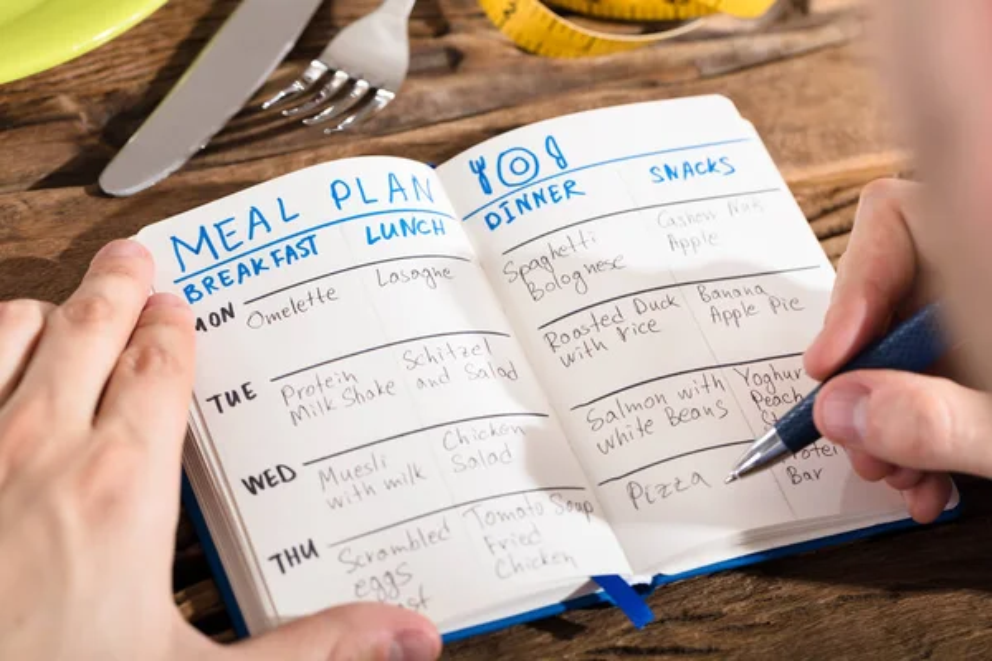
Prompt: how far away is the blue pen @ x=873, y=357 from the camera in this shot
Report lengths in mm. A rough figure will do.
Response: 559

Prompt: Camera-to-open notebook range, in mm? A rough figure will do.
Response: 599

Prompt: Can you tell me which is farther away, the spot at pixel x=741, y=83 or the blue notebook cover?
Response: spot at pixel x=741, y=83

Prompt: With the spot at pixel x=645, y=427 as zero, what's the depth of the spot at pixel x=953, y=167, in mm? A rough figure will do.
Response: -235

